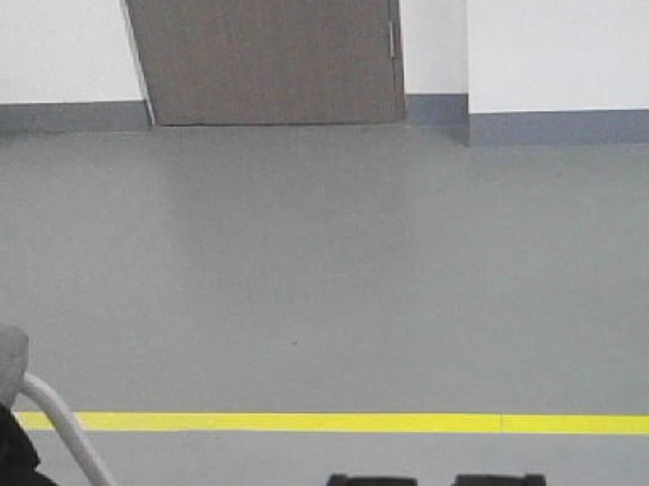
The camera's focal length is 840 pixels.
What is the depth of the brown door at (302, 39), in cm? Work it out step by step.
True size ≈ 91.5 cm
Edge pixels: (136, 39), (399, 39)
Size in pixels = 399 - 136 = 263 px
Distance = focal length * true size / size in pixels = 840 * 91.5 / 263 = 292.2 cm
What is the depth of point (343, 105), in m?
2.971
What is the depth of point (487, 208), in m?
2.335
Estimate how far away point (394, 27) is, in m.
2.813
